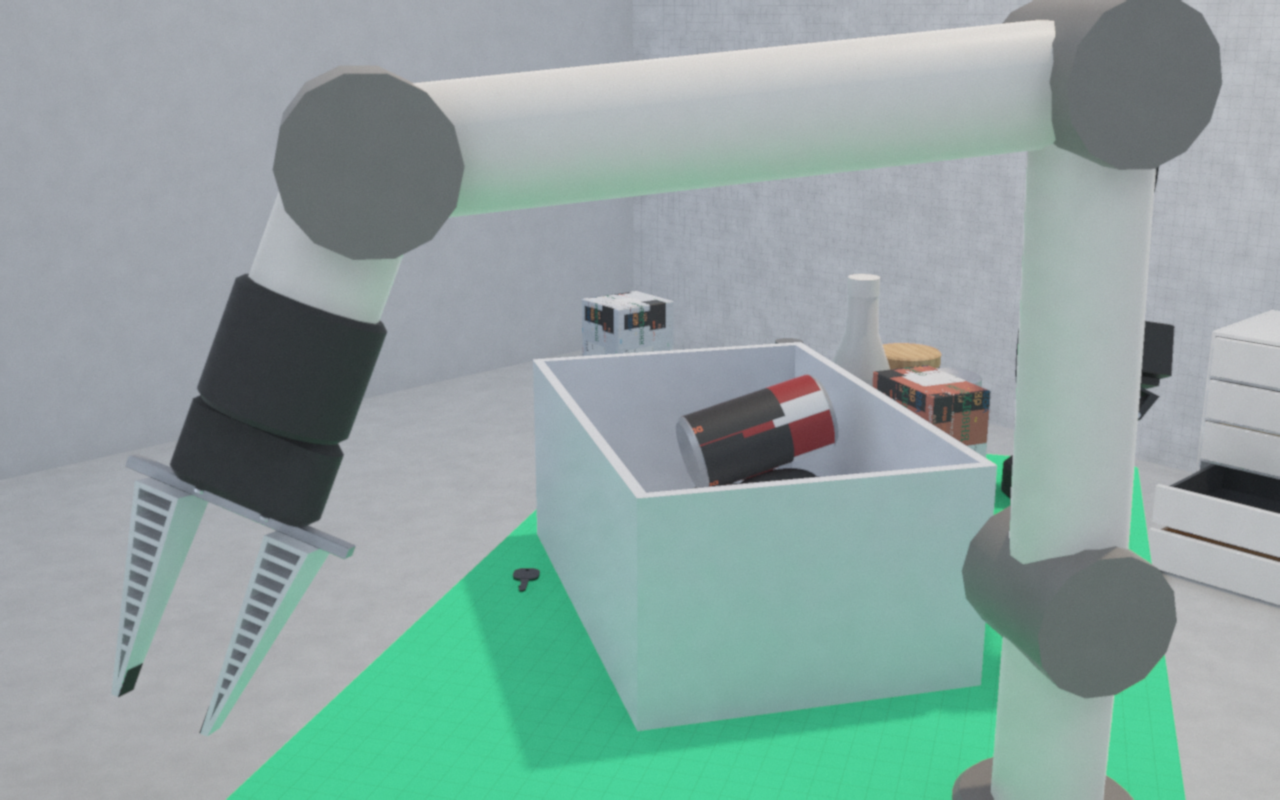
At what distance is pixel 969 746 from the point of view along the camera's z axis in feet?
3.014

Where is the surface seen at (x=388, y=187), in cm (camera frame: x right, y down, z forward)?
(-11.0, -9.3, 59.5)

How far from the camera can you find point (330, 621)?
262.2 centimetres

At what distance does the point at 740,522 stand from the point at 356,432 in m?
3.001

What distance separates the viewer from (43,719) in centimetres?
226.1

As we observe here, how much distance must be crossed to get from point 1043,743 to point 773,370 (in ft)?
1.953

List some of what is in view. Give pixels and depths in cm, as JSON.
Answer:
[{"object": "can", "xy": [757, 432], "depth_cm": 110.3}]

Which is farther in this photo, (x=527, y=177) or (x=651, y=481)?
(x=651, y=481)

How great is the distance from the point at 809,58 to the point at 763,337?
3.799m

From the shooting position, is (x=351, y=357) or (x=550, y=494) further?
(x=550, y=494)

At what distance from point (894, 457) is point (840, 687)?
0.213m

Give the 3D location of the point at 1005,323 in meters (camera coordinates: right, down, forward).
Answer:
(1.007, -0.211, 3.764)

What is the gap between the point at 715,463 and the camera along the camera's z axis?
1.098 m

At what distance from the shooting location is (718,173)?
0.641 meters

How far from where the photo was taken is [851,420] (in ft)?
3.874

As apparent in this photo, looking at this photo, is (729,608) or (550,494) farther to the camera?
(550,494)

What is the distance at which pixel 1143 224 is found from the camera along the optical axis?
0.679 m

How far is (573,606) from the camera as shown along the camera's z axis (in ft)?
3.724
